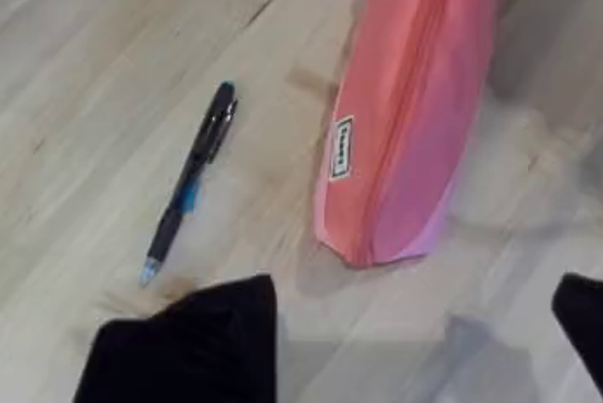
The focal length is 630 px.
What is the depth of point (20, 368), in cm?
39.3
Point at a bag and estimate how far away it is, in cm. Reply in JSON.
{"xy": [410, 91], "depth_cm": 32.9}
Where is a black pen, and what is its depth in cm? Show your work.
Pixel: (225, 103)
Edges: (147, 283), (232, 85)
Apparent size = √((232 − 147)² + (283 − 85)²) = 215 px
Actual size ≈ 14.2 cm
Depth = focal length × actual size ÷ apparent size = 630 × 14.2 ÷ 215 = 41.6 cm
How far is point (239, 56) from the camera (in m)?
0.436
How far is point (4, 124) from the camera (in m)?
0.431
